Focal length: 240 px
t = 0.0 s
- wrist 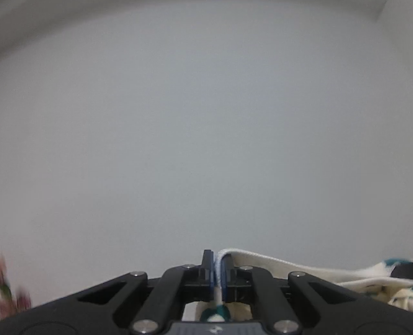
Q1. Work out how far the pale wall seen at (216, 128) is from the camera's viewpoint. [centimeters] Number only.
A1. 75.1

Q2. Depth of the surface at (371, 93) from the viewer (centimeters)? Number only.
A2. 73.7

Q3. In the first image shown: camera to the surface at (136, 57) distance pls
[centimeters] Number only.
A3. 80.3

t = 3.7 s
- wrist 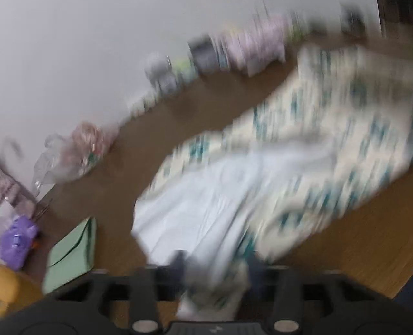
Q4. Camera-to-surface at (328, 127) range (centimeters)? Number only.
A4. 29.5

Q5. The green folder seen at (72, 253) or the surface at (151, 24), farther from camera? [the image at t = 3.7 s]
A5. surface at (151, 24)

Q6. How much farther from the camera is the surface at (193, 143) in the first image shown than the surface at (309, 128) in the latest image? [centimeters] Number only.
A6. 43.8

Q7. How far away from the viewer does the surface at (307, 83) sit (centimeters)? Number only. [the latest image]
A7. 38.3

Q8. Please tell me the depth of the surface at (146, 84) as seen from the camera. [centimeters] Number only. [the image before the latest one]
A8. 78.4

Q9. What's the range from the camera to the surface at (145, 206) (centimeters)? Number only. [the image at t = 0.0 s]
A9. 72.1

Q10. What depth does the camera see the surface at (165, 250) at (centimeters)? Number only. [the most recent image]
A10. 28.8

